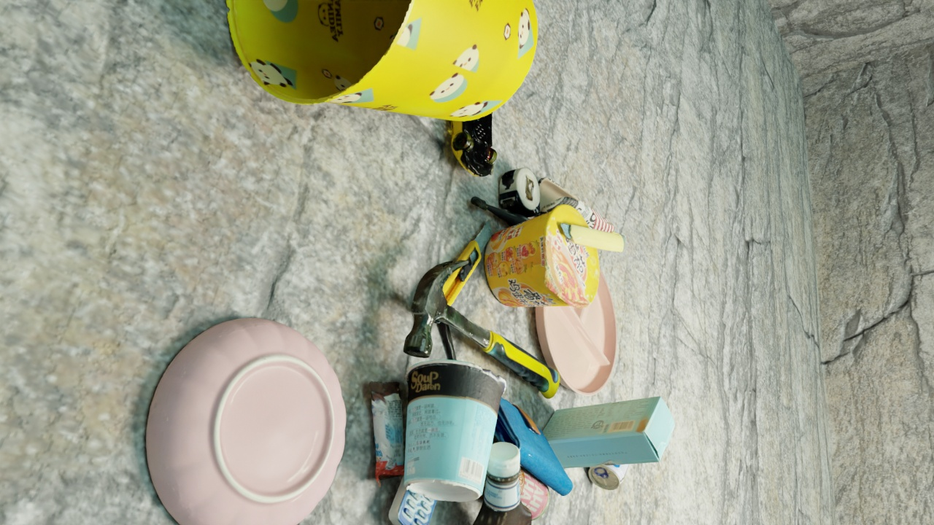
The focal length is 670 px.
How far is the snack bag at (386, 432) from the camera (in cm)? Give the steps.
Edges: (381, 381), (393, 476)
Actual size ≈ 9.9 cm
Size in the image = √((393 - 381)² + (476 - 381)²) = 96 px
Distance from the camera = focal length × actual size / size in the image = 670 × 9.9 / 96 = 69.1 cm
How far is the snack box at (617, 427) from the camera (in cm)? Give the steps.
Edges: (548, 441), (674, 425)
Actual size ≈ 17.0 cm
Size in the image = √((674 - 548)² + (441 - 425)²) = 127 px
Distance from the camera = focal length × actual size / size in the image = 670 × 17.0 / 127 = 89.7 cm
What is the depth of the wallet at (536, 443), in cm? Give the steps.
Edges: (498, 410), (569, 493)
Actual size ≈ 13.6 cm
Size in the image = √((569 - 498)² + (493 - 410)²) = 109 px
Distance from the camera = focal length × actual size / size in the image = 670 × 13.6 / 109 = 83.6 cm
